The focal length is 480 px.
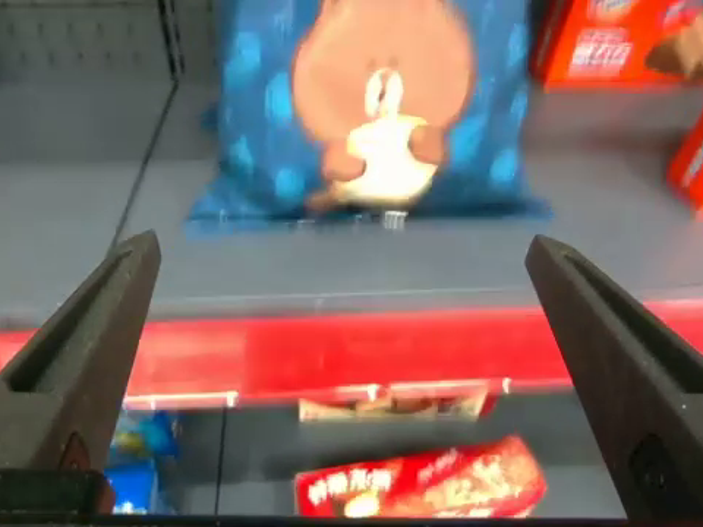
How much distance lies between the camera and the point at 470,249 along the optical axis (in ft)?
0.835

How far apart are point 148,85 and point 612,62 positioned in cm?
39.6

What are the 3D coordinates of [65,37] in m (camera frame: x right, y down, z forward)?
(-0.248, -0.197, 0.393)

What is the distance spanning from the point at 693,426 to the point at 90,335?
3.88 inches

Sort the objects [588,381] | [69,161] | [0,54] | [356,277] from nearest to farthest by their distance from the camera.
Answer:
[588,381] < [356,277] < [69,161] < [0,54]

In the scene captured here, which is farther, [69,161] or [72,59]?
[72,59]

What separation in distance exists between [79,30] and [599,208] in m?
0.426

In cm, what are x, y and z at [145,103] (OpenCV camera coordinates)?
(-15.9, -12.4, 35.7)

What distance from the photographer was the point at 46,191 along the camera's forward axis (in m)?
0.270

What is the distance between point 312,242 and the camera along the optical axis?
251 millimetres

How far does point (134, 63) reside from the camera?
411 millimetres

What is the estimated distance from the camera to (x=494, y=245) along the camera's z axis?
259mm

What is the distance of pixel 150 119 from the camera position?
0.340 metres

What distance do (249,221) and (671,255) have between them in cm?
22.5

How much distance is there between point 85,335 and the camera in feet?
0.274

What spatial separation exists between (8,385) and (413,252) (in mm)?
199

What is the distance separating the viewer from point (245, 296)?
0.734 ft

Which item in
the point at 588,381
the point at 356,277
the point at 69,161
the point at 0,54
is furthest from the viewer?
the point at 0,54

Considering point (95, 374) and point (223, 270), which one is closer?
point (95, 374)

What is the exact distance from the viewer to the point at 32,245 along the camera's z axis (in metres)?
0.240

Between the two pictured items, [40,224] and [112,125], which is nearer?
[40,224]

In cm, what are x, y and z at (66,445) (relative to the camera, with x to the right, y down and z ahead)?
(-4.5, 2.9, 7.1)

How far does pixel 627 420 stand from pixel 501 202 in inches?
8.33
